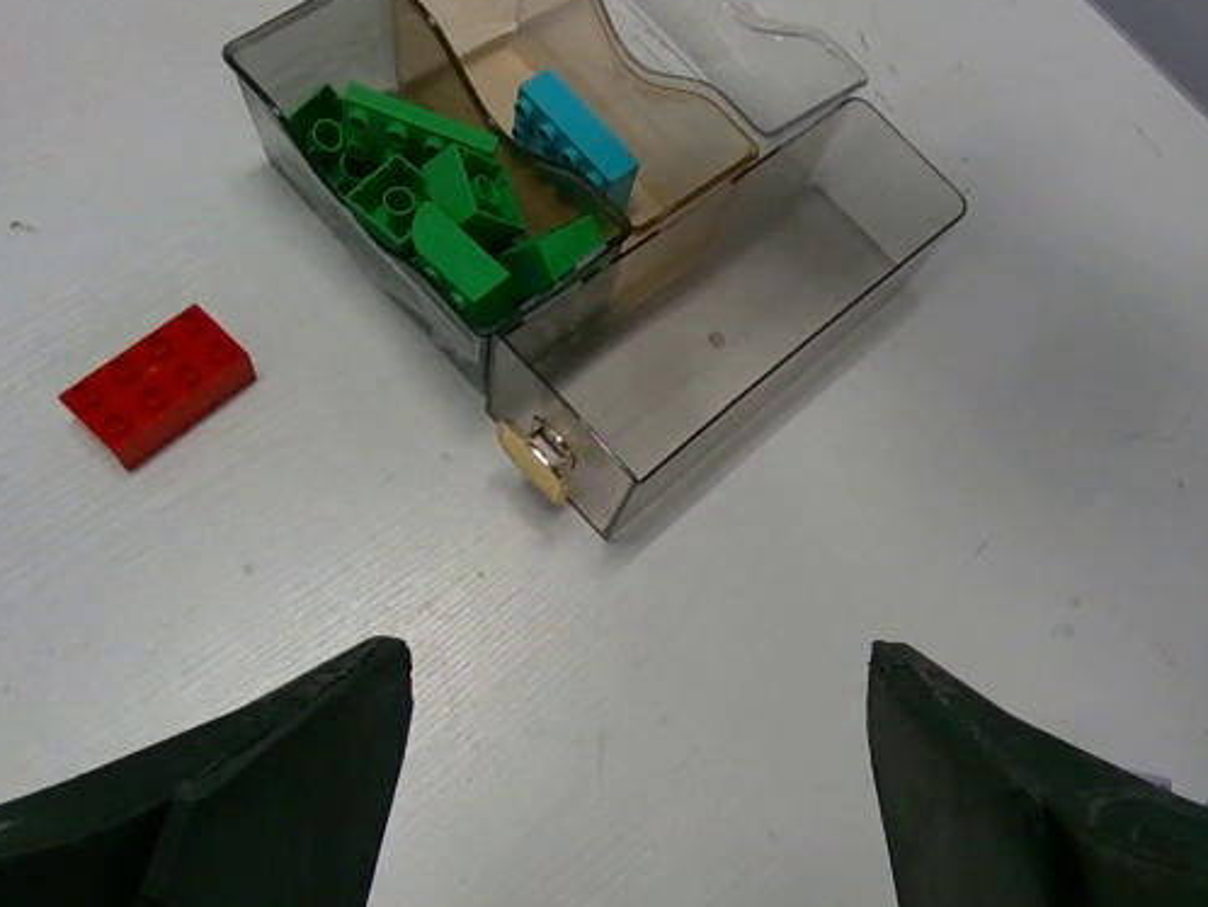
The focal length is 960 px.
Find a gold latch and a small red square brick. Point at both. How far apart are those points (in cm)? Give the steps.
Gold latch: at (537, 449), depth ≈ 36.8 cm
Small red square brick: at (183, 369), depth ≈ 37.0 cm
Offset across the image ≈ 14.3 cm
Depth offset = 37.0 − 36.8 = 0.2 cm
Total distance = √(offset across the image² + depth offset²) = √(14.3² + 0.2²) = 14.3 cm
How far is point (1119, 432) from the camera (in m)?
0.495
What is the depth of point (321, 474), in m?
0.390
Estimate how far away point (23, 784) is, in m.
0.330
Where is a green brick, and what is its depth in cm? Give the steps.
Position in the image: (474, 280)
Opposite edges: (415, 222), (506, 313)
Apparent span = √((506 − 415)² + (313 − 222)²) = 129 px
Real span ≈ 4.9 cm
Depth = focal length × real span / apparent span = 960 × 4.9 / 129 = 36.5 cm
